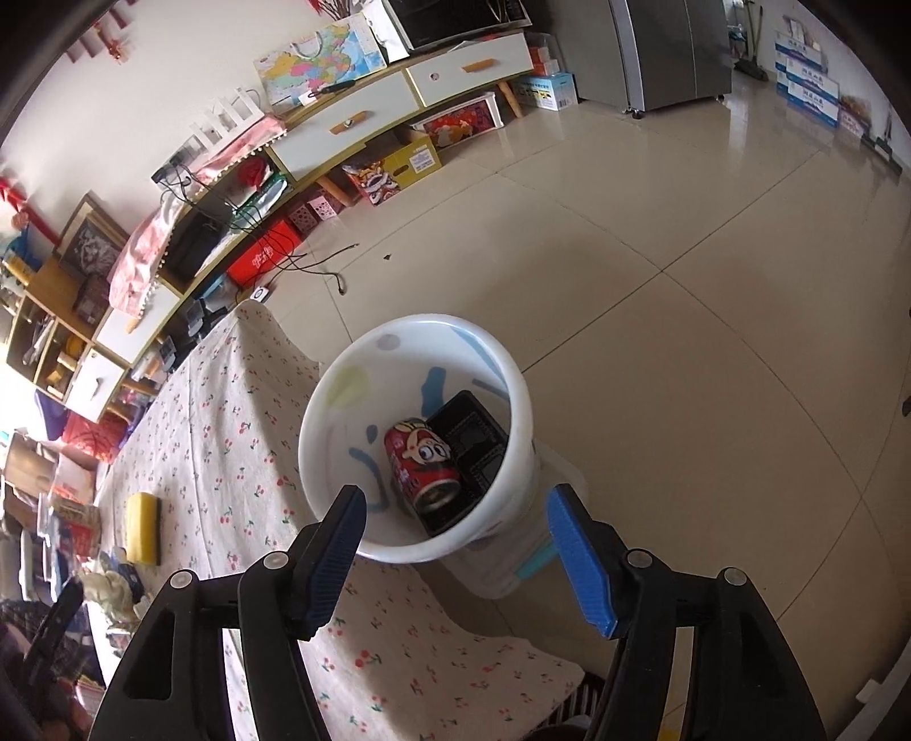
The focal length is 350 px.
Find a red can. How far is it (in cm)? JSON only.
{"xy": [422, 465], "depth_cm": 30.7}
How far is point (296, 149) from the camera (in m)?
0.768
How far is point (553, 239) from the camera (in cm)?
68.4
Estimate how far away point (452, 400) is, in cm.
37.3
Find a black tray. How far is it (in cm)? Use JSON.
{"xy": [470, 451], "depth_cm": 34.9}
